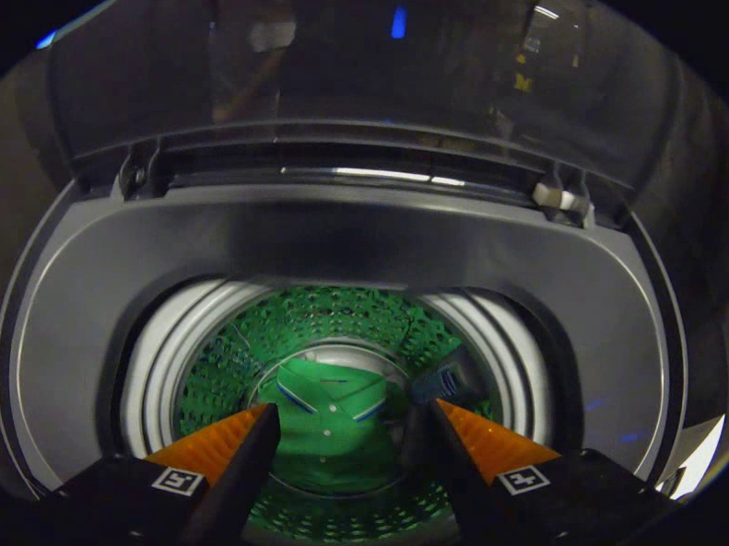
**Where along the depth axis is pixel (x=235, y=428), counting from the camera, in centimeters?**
around 11.0 cm

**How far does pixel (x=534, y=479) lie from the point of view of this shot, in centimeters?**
around 5.9 cm

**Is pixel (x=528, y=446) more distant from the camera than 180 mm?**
no

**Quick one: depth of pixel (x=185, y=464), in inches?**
around 2.9 in

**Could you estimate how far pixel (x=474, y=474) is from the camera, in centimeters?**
around 7.5 cm

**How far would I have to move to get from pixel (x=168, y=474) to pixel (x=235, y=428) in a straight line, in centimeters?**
around 5.3 cm

